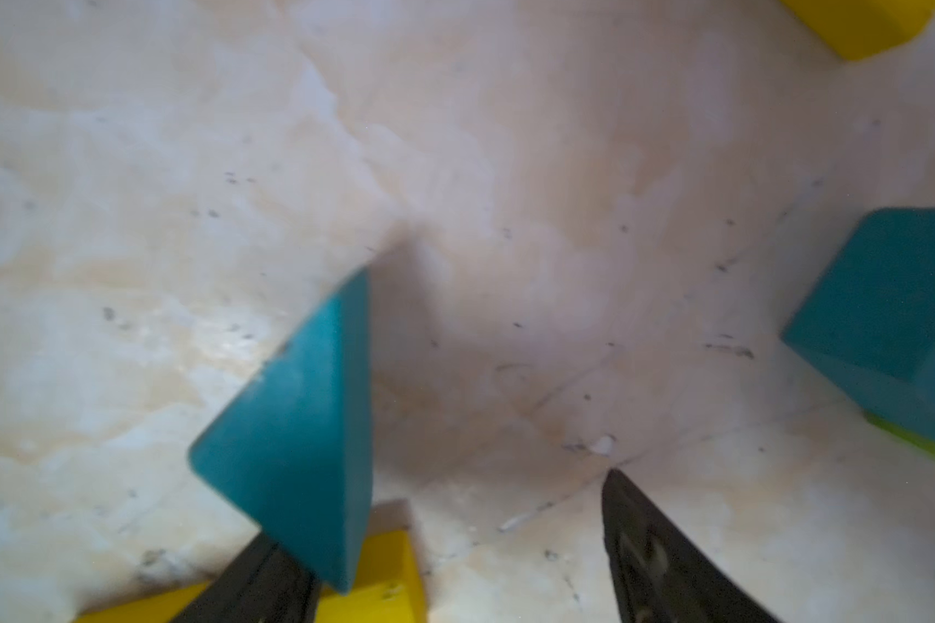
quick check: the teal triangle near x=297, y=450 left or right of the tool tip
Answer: Left!
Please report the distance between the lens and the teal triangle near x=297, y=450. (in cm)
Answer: The camera is 6.8 centimetres from the teal triangle near x=297, y=450.
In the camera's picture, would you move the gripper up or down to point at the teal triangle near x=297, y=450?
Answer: The answer is up.
